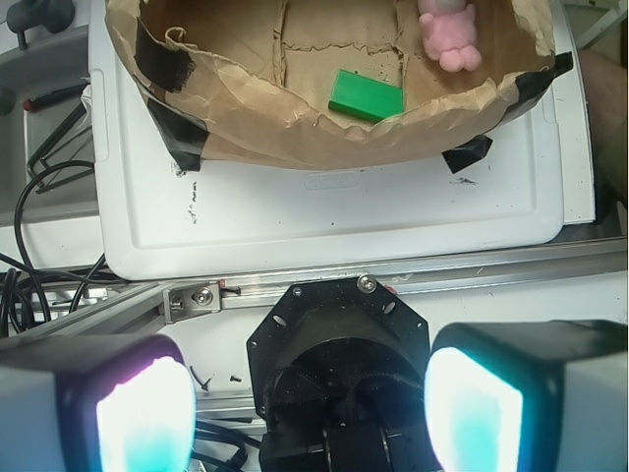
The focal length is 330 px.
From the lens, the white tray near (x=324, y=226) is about 29.2 cm away.
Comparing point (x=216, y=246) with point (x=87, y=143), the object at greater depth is point (x=87, y=143).
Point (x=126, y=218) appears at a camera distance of 29.3 cm.
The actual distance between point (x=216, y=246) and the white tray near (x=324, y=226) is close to 9.9 cm.
